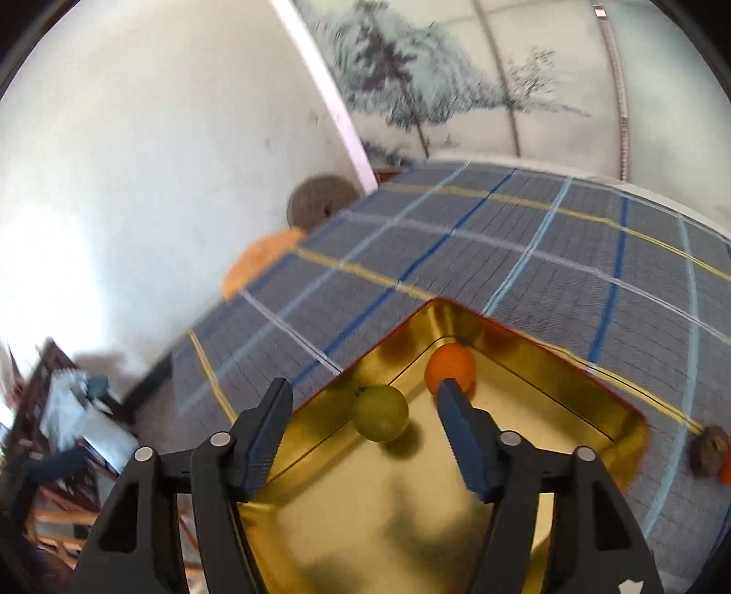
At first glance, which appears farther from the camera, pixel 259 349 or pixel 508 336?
pixel 259 349

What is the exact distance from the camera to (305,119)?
52.93 inches

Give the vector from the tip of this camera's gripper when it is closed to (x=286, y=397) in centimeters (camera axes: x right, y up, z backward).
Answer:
(-3.0, 0.4, 3.2)

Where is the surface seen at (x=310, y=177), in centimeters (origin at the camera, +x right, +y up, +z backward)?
(-31.8, 79.9, -153.1)

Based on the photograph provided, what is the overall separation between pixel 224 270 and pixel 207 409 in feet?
4.62

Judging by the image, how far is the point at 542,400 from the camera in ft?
0.52

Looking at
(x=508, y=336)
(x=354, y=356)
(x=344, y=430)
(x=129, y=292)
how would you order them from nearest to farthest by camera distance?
(x=508, y=336), (x=344, y=430), (x=354, y=356), (x=129, y=292)

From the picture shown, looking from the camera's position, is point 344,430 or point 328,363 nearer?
point 344,430

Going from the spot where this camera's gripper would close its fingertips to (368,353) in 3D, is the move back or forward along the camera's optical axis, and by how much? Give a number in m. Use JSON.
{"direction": "forward", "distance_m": 0.055}

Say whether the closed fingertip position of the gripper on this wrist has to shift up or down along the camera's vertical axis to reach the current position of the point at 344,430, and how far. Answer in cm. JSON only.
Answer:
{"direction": "down", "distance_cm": 5.4}

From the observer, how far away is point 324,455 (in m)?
0.19

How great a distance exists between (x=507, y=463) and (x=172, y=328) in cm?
179.7

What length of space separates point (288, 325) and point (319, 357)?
2.91 inches

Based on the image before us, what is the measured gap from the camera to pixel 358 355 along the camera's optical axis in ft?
0.82

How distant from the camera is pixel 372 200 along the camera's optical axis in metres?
0.48

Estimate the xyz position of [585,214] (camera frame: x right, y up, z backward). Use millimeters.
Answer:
(287, 124, -263)

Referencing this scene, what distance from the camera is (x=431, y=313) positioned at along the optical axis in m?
0.20

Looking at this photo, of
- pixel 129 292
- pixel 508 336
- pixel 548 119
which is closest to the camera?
pixel 508 336

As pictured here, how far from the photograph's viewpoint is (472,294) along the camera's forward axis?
249 mm

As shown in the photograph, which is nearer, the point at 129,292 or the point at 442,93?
the point at 442,93

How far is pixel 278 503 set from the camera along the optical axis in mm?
172

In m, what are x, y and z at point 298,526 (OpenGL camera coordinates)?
(-0.047, -0.156, -0.155)

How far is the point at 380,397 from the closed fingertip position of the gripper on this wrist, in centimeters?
4.5

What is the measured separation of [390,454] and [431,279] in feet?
0.58

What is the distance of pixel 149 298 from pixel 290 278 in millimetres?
1404

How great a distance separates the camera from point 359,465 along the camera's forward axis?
0.18 metres

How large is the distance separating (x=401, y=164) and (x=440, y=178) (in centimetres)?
111.8
